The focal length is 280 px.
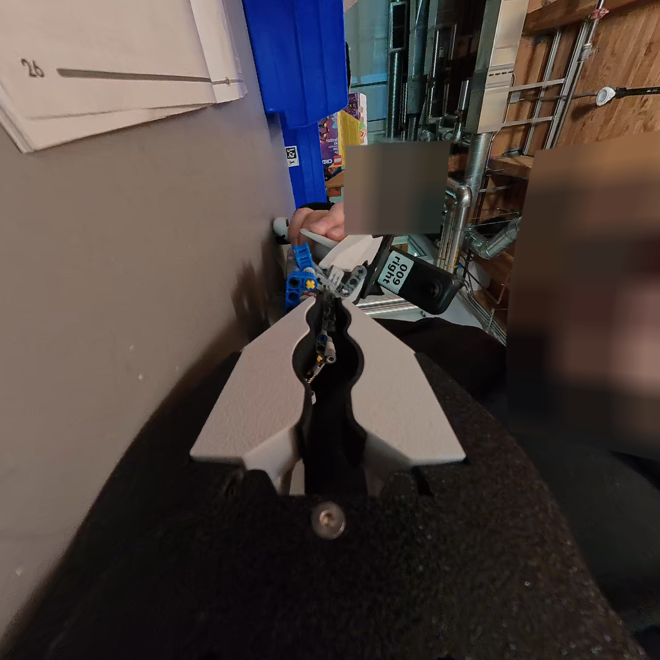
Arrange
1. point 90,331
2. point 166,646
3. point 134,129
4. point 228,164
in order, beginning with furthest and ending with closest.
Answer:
1. point 228,164
2. point 134,129
3. point 90,331
4. point 166,646

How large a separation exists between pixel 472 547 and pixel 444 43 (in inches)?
249.99

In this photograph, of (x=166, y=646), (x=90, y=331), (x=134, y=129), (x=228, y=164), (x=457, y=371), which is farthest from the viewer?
(x=457, y=371)

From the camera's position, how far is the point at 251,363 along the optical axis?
3.63 inches

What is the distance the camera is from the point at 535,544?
0.165ft

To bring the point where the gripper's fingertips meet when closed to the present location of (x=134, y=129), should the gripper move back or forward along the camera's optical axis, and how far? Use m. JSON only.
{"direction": "back", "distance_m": 0.068}

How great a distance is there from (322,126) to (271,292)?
0.617m

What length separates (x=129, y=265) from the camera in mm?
75

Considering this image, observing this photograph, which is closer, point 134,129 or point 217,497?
point 217,497

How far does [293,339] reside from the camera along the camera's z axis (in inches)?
4.04

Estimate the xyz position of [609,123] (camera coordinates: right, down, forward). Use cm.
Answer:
(253.7, -187.2, 251.6)

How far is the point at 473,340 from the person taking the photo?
395 millimetres

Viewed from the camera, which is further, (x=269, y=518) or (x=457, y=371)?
(x=457, y=371)

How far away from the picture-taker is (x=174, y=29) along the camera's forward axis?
3.66 inches

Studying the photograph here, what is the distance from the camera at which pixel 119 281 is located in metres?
0.071

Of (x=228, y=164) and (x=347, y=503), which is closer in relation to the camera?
(x=347, y=503)

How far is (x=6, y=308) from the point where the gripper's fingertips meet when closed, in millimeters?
120

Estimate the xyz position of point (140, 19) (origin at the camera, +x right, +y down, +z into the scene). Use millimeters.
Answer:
(-53, -88, 78)

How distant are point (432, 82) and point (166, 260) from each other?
6.200 metres

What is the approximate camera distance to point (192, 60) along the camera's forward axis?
10.2 centimetres

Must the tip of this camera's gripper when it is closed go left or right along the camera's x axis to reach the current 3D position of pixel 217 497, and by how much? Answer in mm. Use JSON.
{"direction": "left", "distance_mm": 23}

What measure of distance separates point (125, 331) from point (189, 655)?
0.064 metres

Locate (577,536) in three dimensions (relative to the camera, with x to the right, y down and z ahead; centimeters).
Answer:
(19.6, 16.4, 22.0)

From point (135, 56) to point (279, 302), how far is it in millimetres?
208

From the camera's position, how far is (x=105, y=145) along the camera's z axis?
7.2 centimetres

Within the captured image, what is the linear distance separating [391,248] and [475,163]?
3957 mm

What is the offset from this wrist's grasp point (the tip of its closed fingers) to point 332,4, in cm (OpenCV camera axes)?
(0.2, -32.1, 13.3)
